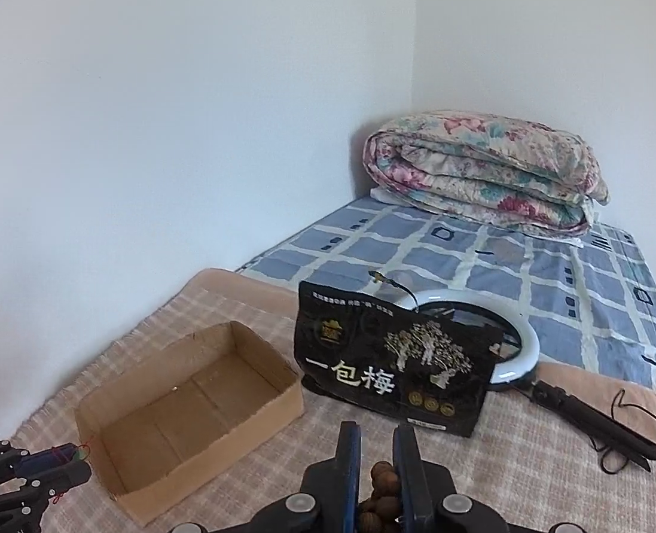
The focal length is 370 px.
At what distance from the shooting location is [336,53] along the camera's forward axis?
0.94 meters

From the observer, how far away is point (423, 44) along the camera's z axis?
1.33 m

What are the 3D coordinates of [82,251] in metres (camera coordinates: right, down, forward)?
(-0.392, -0.043, 0.493)

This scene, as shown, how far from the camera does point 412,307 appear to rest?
2.037ft

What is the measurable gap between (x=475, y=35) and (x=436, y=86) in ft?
0.95

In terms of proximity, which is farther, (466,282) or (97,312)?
(466,282)

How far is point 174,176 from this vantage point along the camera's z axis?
62.7cm

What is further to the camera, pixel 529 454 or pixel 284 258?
pixel 284 258

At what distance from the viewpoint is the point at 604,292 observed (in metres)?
0.71

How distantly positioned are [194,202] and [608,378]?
802 millimetres

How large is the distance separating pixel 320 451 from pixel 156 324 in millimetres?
392

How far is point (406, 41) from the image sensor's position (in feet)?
4.24

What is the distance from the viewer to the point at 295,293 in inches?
26.75

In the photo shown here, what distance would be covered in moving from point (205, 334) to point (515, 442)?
436 millimetres

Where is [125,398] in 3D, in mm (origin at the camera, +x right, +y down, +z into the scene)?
(-275, 160, 413)

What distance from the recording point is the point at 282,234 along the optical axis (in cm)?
96.2

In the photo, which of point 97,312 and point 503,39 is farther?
point 503,39

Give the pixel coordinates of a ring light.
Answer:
(510,351)

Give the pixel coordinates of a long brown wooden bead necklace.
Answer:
[382,524]
